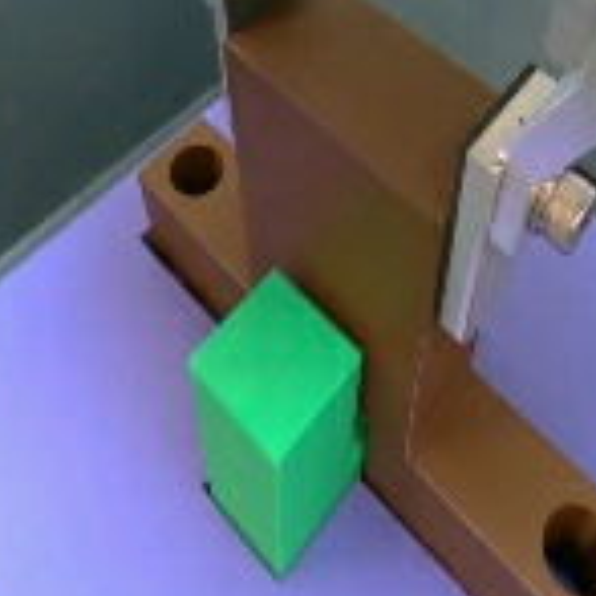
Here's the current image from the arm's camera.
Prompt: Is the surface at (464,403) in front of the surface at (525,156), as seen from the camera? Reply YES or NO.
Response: NO

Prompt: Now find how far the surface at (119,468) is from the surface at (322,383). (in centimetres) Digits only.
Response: 8.1

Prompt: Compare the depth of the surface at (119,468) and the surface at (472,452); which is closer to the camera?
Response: surface at (472,452)

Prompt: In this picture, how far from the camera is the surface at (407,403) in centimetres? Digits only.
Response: 15.0

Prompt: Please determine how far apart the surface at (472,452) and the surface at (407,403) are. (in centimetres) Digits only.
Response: 3.0

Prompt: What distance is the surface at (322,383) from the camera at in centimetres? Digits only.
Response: 15.0

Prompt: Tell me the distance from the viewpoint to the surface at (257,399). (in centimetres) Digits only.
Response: 14.7

